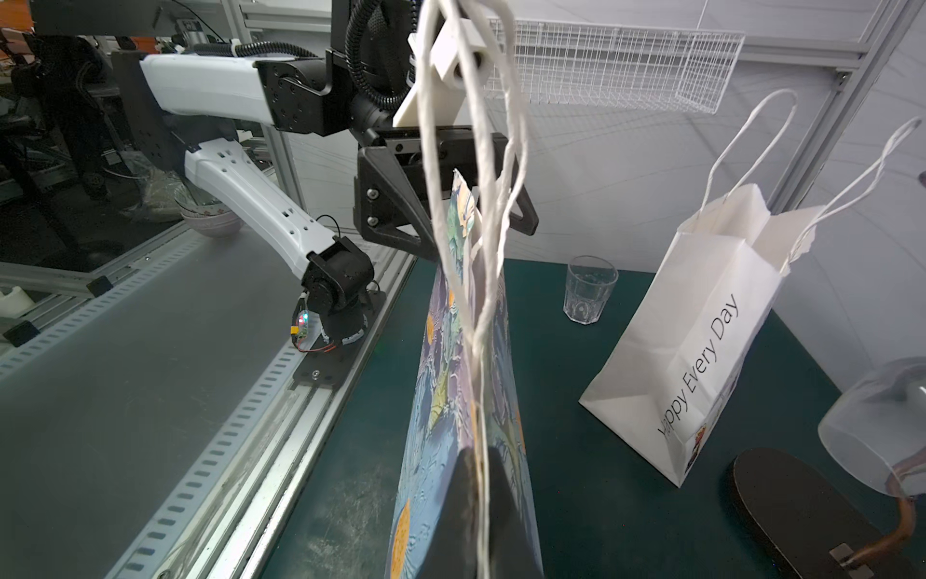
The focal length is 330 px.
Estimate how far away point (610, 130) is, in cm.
59.8
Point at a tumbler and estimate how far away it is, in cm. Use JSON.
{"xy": [589, 291], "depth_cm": 55.1}
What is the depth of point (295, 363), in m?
0.48
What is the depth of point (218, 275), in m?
0.63
